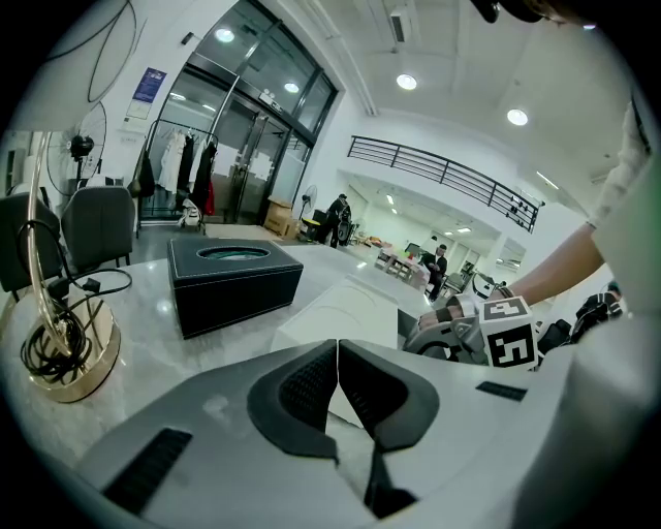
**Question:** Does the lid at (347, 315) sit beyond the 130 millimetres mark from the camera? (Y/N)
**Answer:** Y.

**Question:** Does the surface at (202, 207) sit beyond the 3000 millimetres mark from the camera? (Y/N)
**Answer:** N.

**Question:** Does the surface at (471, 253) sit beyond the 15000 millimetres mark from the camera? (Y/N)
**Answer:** N.

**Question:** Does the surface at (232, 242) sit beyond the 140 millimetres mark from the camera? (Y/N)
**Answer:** Y.

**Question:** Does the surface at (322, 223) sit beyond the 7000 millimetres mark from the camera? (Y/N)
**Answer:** N.

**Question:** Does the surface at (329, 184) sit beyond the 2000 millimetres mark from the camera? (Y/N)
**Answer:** Y.

